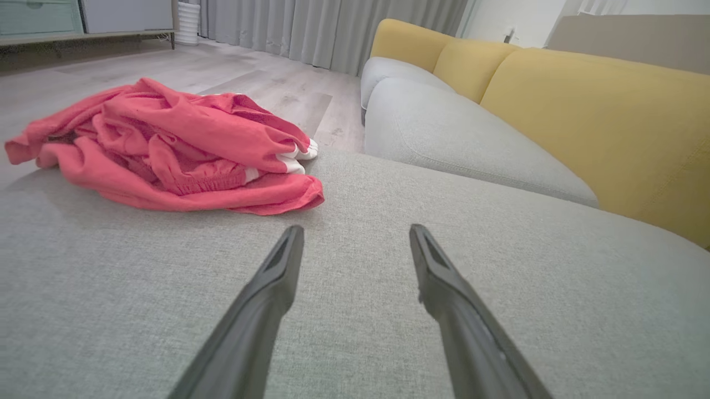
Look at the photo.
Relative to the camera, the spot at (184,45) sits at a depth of 259.0 cm.
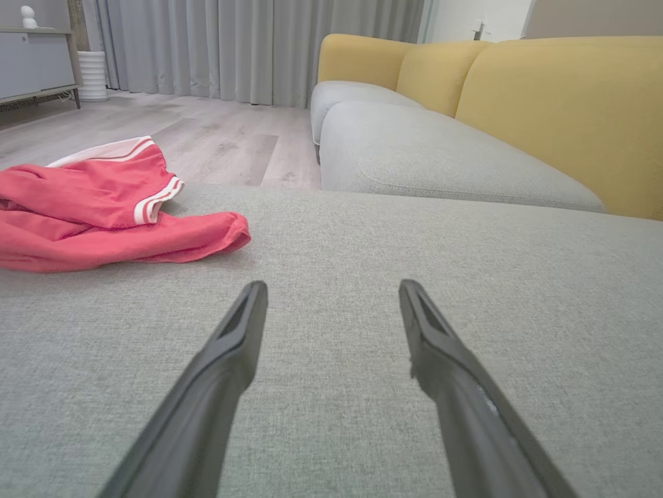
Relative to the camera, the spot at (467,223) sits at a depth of 37.2 cm.
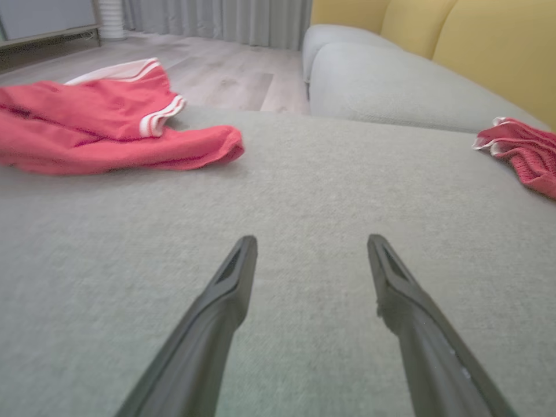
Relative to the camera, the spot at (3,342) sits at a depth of 13.6 cm.
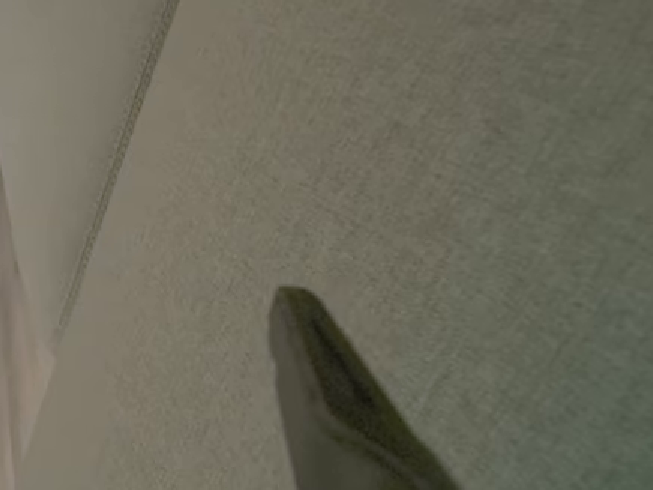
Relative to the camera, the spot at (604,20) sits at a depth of 16.0 cm.
